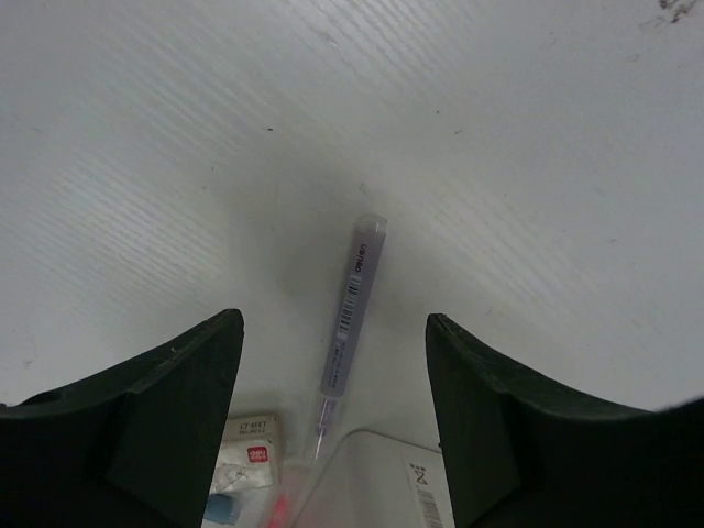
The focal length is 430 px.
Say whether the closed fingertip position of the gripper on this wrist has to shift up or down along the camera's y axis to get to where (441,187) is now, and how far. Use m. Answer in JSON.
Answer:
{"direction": "up", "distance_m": 0.049}

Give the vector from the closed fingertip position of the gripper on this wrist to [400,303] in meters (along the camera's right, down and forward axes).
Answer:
(0.028, -0.003, 0.034)

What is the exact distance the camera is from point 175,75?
0.471ft

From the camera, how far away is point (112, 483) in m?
0.068

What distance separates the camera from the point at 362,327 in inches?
7.36

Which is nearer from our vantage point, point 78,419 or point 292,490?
point 78,419

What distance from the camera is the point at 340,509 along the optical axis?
0.584ft

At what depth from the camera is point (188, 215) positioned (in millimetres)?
161

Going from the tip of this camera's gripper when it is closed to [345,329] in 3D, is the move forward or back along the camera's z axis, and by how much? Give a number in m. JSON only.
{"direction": "forward", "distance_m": 0.031}

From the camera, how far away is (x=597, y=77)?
158mm

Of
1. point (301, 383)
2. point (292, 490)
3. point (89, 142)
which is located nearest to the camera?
point (89, 142)

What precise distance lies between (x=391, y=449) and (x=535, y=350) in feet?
0.270

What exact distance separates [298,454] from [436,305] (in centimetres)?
10.0

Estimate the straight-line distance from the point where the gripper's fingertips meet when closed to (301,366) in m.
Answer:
0.051

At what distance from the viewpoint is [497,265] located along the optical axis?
7.17 inches

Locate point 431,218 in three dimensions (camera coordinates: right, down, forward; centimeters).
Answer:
(3.3, -2.1, 17.1)

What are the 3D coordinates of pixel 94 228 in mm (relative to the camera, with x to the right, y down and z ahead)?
(-95, -16, 160)

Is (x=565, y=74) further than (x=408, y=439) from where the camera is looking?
No

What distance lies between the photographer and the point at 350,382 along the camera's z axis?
19.7 cm

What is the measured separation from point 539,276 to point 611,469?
0.485 feet

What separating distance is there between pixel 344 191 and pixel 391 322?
61 mm

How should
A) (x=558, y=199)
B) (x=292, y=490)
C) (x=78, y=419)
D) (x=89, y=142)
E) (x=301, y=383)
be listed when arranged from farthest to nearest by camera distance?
(x=292, y=490), (x=301, y=383), (x=558, y=199), (x=89, y=142), (x=78, y=419)

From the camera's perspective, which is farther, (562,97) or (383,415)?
(383,415)

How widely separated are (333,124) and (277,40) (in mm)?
33

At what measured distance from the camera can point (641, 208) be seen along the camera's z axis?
17.9 centimetres

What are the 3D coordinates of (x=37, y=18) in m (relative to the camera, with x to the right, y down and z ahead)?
(-0.098, -0.080, 0.134)
